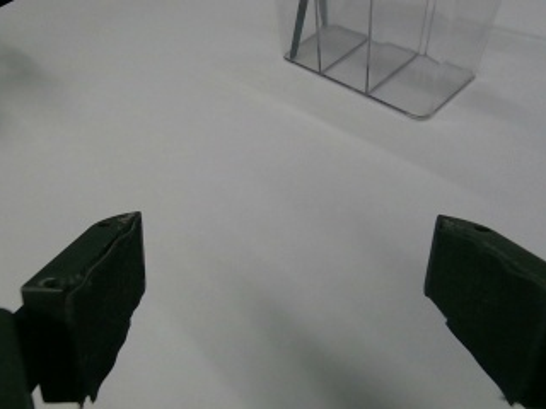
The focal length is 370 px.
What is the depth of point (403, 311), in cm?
15.9
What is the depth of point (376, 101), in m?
0.237
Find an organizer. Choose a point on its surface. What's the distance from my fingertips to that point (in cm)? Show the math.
Where the fingertips would meet: at (277, 233), depth ≈ 11.2 cm
Organizer: at (398, 48), depth ≈ 19.9 cm
Forward = object depth - fingertip depth = 19.9 - 11.2 = 8.7 cm
Right of the fingertips ≈ 7.2 cm
Down from the fingertips ≈ -9.3 cm
Distance = √(forward² + right² + down²) = √(8.7² + 7.2² + (-9.3)²) = 14.6 cm
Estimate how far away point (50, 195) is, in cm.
25.2
